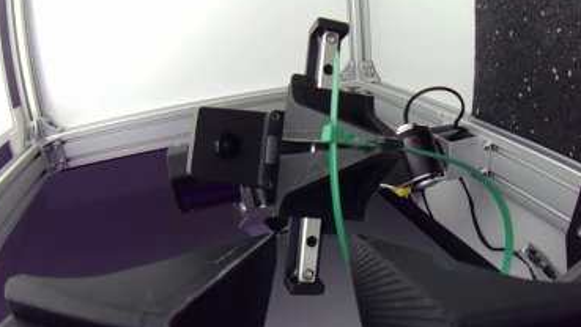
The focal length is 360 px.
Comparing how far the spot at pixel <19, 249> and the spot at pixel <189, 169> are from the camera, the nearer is the spot at pixel <189, 169>.
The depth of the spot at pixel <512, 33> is 14.5 inches.
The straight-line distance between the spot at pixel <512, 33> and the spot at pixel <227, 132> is 15.1 inches.
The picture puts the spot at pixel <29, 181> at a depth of 21.7 inches.
